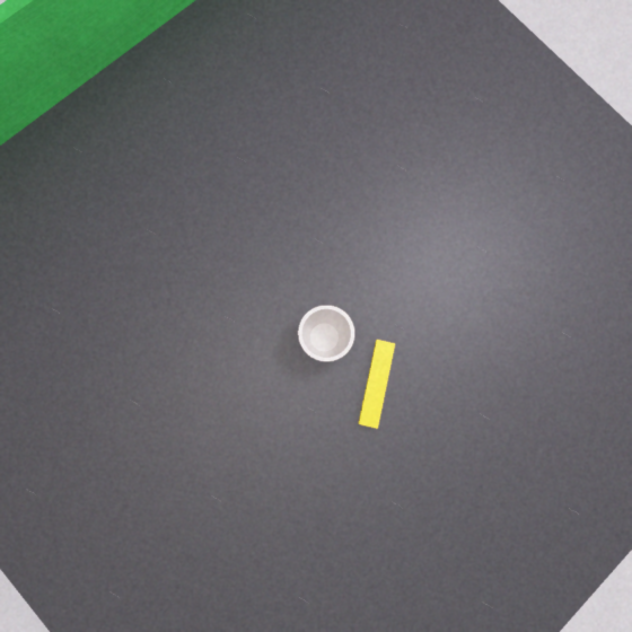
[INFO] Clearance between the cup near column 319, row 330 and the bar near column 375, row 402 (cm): 4.0
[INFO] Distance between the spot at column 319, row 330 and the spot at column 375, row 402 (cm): 12.2
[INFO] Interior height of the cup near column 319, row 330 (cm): 5.0
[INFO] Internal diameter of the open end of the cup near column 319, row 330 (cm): 6.2
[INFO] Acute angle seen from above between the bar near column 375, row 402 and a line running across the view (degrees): 77
